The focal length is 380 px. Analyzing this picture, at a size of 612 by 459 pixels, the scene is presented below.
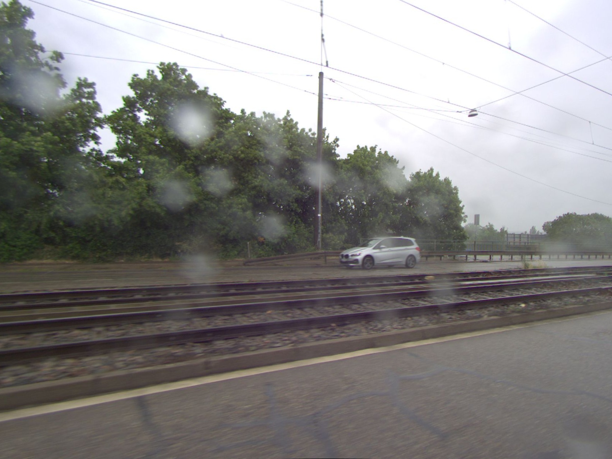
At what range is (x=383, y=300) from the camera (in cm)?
812

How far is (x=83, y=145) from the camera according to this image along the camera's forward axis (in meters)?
23.5

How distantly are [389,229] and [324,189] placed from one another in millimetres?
12785

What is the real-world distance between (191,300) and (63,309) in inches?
83.5

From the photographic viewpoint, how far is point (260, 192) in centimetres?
2372

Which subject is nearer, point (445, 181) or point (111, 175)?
point (111, 175)

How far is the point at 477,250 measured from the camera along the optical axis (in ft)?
87.5

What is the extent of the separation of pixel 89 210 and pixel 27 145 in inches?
138

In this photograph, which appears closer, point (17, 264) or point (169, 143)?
point (17, 264)

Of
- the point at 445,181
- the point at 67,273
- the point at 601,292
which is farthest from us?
the point at 445,181

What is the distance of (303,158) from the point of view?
2682 centimetres

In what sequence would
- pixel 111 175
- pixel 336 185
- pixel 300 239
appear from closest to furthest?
pixel 111 175 → pixel 300 239 → pixel 336 185

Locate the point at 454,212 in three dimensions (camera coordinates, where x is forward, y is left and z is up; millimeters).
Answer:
(32070, -12985, 1398)

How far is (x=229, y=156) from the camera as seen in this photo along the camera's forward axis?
25089 mm

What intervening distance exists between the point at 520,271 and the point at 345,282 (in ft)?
28.5

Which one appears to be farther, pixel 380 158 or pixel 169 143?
pixel 380 158

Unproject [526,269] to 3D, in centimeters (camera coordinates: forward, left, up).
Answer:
(1551, -946, -165)

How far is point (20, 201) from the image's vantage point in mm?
19063

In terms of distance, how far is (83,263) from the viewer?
19177mm

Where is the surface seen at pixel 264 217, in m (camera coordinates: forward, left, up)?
(24.56, 2.62, 0.77)

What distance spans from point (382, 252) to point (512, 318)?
1238 centimetres

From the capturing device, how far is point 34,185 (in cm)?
2128

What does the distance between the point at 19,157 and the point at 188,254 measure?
8.59 metres
